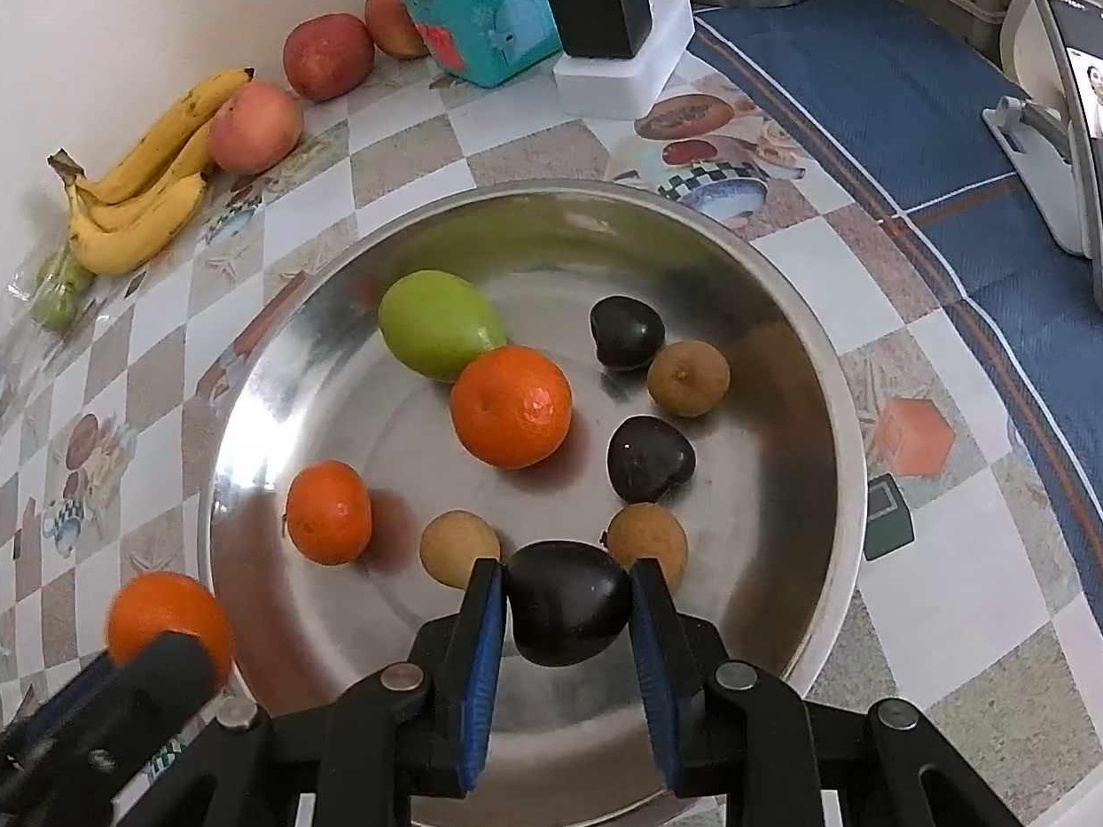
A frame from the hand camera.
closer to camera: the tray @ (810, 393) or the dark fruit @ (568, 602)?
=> It looks like the dark fruit is nearer.
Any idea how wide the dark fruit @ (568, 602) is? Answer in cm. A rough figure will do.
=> About 3 cm, judging by the image.
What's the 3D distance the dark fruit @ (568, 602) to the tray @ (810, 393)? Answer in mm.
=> It's about 95 mm.
